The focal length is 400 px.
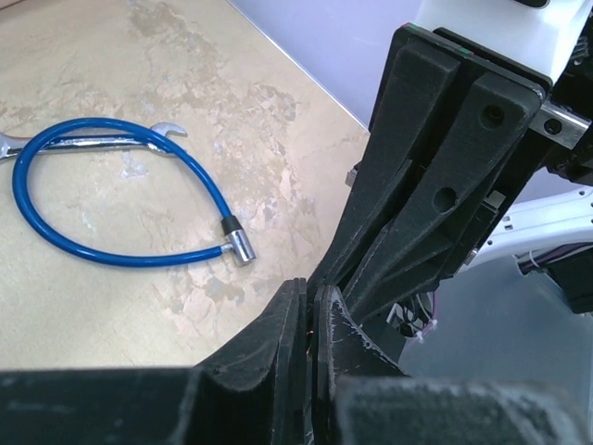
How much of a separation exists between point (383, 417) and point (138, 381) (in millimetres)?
20

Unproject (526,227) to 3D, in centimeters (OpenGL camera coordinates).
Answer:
(25.9, -0.5, -42.2)

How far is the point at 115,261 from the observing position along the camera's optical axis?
1.396ft

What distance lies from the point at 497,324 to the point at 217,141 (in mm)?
533

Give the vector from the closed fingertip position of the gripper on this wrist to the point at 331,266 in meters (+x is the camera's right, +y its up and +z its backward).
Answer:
(0.007, 0.009, -0.005)

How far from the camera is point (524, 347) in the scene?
647 millimetres

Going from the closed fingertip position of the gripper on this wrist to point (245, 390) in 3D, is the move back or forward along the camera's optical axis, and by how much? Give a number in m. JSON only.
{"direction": "back", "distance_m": 0.108}

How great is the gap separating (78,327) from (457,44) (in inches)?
15.82

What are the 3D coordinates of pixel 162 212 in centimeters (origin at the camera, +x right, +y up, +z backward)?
(-15.4, 1.1, -47.9)

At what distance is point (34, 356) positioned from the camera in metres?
0.372

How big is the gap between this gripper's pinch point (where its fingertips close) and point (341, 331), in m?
0.056

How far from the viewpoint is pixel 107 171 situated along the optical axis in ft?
1.547

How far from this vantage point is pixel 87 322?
0.400 m

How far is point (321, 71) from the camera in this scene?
2.410 feet

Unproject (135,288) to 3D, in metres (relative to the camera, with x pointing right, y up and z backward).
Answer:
(-0.166, -0.069, -0.432)

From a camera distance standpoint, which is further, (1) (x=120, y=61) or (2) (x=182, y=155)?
(1) (x=120, y=61)

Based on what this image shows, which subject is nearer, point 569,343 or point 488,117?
point 488,117

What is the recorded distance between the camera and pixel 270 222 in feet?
1.762

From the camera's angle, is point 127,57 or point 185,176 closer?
point 185,176

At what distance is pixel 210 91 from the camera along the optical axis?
58.8 cm

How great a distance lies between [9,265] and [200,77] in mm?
342

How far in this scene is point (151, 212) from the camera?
1.553 ft

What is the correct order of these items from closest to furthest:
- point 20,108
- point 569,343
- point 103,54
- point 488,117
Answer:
point 488,117
point 20,108
point 103,54
point 569,343

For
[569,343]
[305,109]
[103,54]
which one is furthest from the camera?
[569,343]

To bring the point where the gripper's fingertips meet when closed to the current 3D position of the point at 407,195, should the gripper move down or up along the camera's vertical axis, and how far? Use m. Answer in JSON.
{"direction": "up", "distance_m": 0.036}

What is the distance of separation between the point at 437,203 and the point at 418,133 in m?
0.027

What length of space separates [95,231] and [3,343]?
0.127 metres
